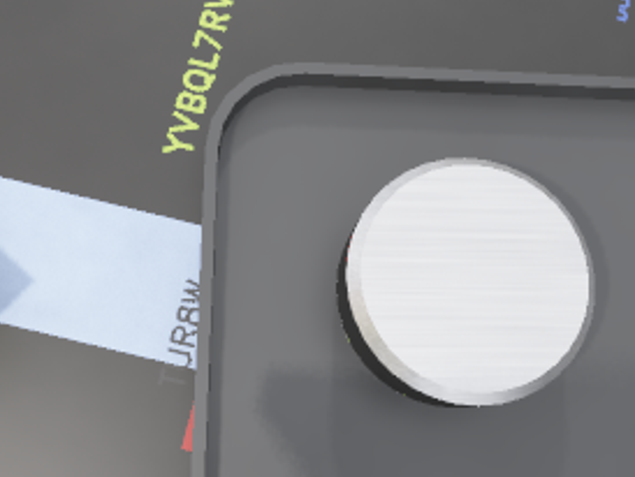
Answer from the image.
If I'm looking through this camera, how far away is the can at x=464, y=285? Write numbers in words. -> two hundred fifty-two millimetres
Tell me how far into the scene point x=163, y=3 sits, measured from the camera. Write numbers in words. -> three hundred seven millimetres
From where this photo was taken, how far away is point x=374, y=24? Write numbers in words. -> three hundred fifteen millimetres
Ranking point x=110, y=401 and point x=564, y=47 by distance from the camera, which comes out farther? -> point x=564, y=47
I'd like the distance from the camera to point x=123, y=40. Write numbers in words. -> three hundred two millimetres
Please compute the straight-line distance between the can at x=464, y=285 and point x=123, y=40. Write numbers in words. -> one hundred sixty-five millimetres
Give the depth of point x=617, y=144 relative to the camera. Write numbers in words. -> three hundred ten millimetres
